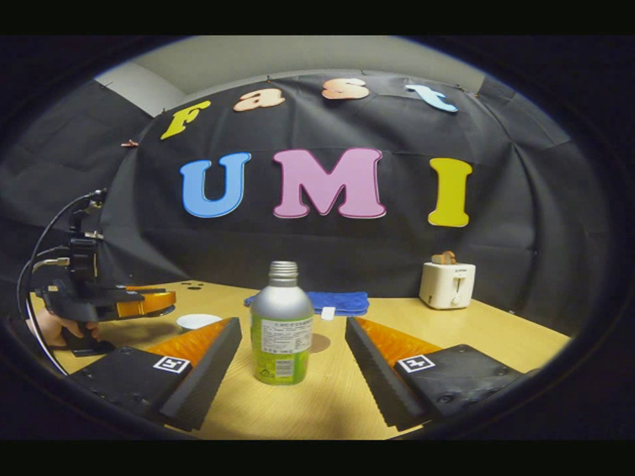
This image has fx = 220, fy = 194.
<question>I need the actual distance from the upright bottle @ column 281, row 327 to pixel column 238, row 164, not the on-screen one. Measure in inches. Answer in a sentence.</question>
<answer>A straight line from the upright bottle @ column 281, row 327 to pixel column 238, row 164 would be 27.5 in long.</answer>
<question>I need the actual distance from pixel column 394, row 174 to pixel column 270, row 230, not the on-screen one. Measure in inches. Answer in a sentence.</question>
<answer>A straight line from pixel column 394, row 174 to pixel column 270, row 230 would be 18.5 in long.</answer>
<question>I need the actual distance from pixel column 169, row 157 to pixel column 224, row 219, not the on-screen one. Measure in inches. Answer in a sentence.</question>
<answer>A straight line from pixel column 169, row 157 to pixel column 224, row 219 would be 16.9 in long.</answer>
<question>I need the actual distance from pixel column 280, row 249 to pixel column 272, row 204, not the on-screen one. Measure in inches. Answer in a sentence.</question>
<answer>A straight line from pixel column 280, row 249 to pixel column 272, row 204 would be 7.0 in long.</answer>
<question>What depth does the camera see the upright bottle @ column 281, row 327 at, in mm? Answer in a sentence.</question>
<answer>Looking through the camera, the upright bottle @ column 281, row 327 is about 160 mm away.</answer>
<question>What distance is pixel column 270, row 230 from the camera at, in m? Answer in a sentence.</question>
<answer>Pixel column 270, row 230 has a depth from the camera of 0.708 m.</answer>
